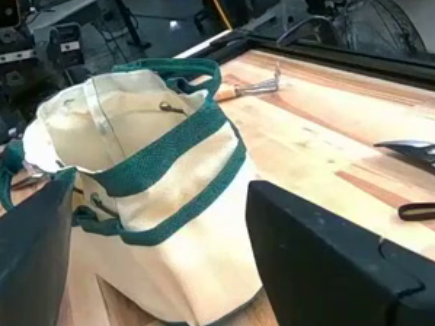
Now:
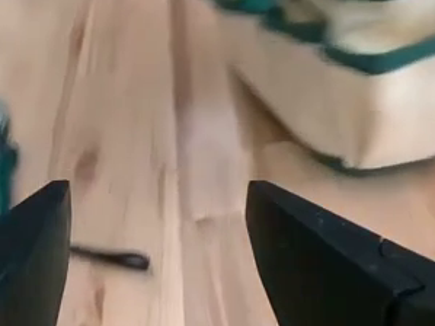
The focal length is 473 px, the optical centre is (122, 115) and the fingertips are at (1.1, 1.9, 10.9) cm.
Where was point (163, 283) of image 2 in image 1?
out of view
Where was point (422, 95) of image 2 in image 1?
[202, 249]
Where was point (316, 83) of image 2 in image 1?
[133, 263]
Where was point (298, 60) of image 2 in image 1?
[116, 248]
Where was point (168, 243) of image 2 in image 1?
out of view
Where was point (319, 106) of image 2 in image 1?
[145, 282]
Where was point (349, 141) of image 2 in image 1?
[179, 304]
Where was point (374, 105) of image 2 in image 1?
[172, 267]
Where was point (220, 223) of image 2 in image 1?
out of view
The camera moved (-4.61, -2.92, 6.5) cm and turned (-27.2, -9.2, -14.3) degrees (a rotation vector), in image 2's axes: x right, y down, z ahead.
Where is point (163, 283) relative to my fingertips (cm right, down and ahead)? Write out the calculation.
Same point in image 1: out of view, so can't triangulate
Estimated depth ≈ 25.3 cm
Right of the camera = (x − centre x) × depth / focal length = (163 − 122) × 25.3 / 473 = 2.2 cm
Down from the camera = (y − centre y) × depth / focal length = (283 − 115) × 25.3 / 473 = 9.0 cm
From the fingertips = (right, down, depth) − fingertips = (2.2, 9.0, 25.3) − (1.1, 1.9, 10.9) = (1.1, 7.1, 14.4) cm
Between the fingers? no
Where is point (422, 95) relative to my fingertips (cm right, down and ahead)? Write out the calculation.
Same point in image 1: (202, 249)
Lens distortion: small
Corrected for the turn = (202, 249) rotated by (27.2, 9.2, 14.3) degrees = (272, 48)
Shift in x = 272 − 422 = -150 px
Pixels from centre = 272 − 122 = 150 px
Depth = (focal length × move right − pixels from centre × move ahead) / shift = (473 × (-4.61) − 150 × 6.5) / (-150) = (-2180.53 − 975) / (-150) = -3155.53 / (-150) = 21.0 cm
Right of the camera = (x − centre x) × depth / focal length = (422 − 122) × 21.0 / 473 = 13.3 cm
Down from the camera = (y − centre y) × depth / focal length = (95 − 115) × 21.0 / 473 = -0.9 cm
From the fingertips = (right, down, depth) − fingertips = (13.3, -0.9, 21.0) − (1.1, 1.9, 10.9) = (12.2, -2.8, 10.1) cm
Between the fingers? no
